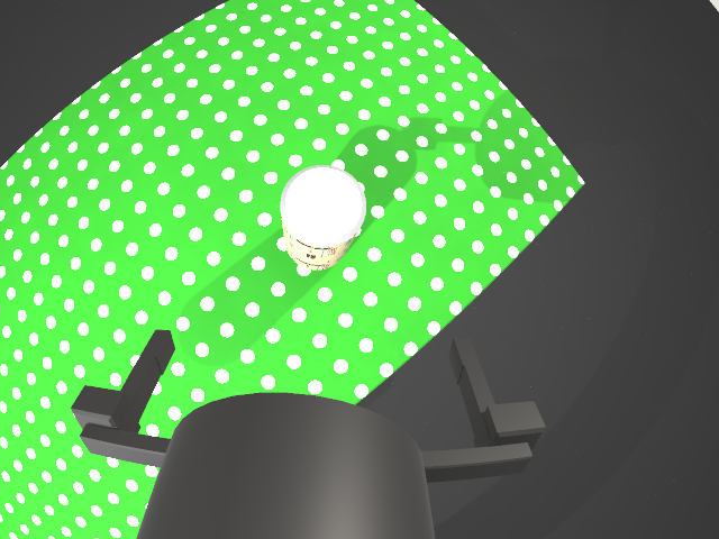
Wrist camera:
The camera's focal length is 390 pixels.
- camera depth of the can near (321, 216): 290 mm.
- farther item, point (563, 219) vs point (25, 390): Point (563, 219).
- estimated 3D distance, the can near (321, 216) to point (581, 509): 1489 mm.
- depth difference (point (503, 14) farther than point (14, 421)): 1067 mm.
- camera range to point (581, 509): 1101 mm.
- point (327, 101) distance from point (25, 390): 505 mm.
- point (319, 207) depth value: 291 mm.
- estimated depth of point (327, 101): 439 mm.
